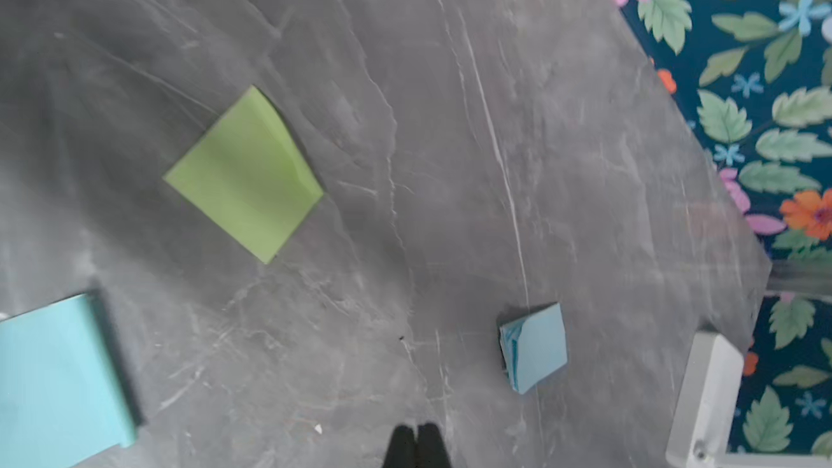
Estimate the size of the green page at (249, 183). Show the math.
Real span ≈ 6.8 cm
Edges: (214, 221), (292, 140)
Span in the image = sqrt((292 - 214)^2 + (221 - 140)^2) = 112 px
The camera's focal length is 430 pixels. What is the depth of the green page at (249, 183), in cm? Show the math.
Depth = focal length * real span / span in the image = 430 * 6.8 / 112 = 26.1 cm
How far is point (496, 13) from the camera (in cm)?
38.2
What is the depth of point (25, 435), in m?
0.208
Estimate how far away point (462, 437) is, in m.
0.337
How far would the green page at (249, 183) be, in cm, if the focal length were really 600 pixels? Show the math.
Depth = focal length * real span / span in the image = 600 * 6.8 / 112 = 36.4 cm
